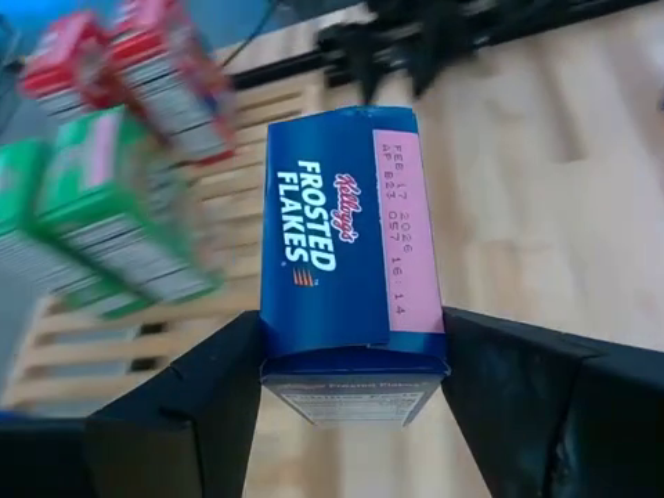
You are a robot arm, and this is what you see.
Q1. How much distance separates the camera from the spot at (217, 217) (cm)?
A1. In this image, the depth of the spot at (217, 217) is roughly 35.9 centimetres.

Q2. Estimate the distance between the camera and the spot at (356, 292). Measure in cm.
A2. In this image, the depth of the spot at (356, 292) is roughly 9.5 centimetres.

Q3. Depth check: which is nearer the camera, the spot at (480, 51) or the spot at (408, 264)?
A3. Depth-wise, of the spot at (480, 51) and the spot at (408, 264), the nearer is the spot at (408, 264).

Q4. how far is it the spot at (592, 307) to the spot at (408, 264)
Measure in cm.
A4. The Euclidean distance from the spot at (592, 307) to the spot at (408, 264) measures 39.4 centimetres.

Q5. Ranking the spot at (168, 224) and the spot at (461, 378) by distance from the camera, which comes out farther?
A5. Of the pair the spot at (168, 224) and the spot at (461, 378), the one farther out is the spot at (168, 224).

Q6. Please tell me the depth of the spot at (592, 307) as seen from the camera. Measure in cm.
A6. The distance from the camera to the spot at (592, 307) comes out to 42.0 centimetres.

